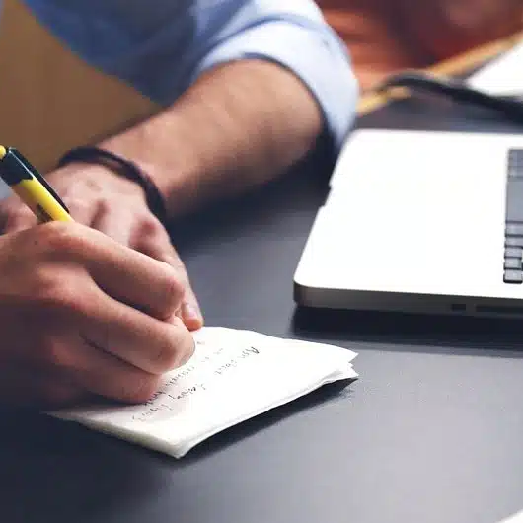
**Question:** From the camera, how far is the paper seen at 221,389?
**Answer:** Approximately 0.688 meters.

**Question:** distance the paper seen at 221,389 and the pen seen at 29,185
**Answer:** Approximately 0.123 meters.

